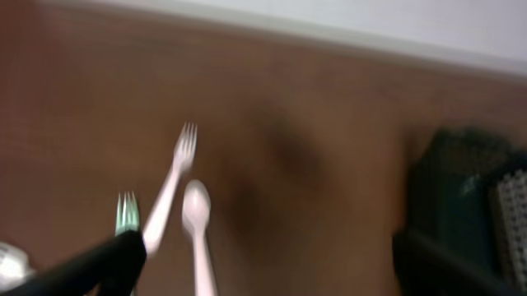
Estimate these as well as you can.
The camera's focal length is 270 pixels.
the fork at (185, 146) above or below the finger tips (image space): Above
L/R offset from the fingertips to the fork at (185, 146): Left 11.1 centimeters
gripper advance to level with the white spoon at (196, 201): 19.7 centimeters
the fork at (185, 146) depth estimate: 37.1 centimeters
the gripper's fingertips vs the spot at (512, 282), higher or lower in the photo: Higher
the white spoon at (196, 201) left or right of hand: Left
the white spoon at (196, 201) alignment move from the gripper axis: Left 8.5 centimeters, down 13.1 centimeters
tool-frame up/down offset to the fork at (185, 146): Down 8.9 centimeters
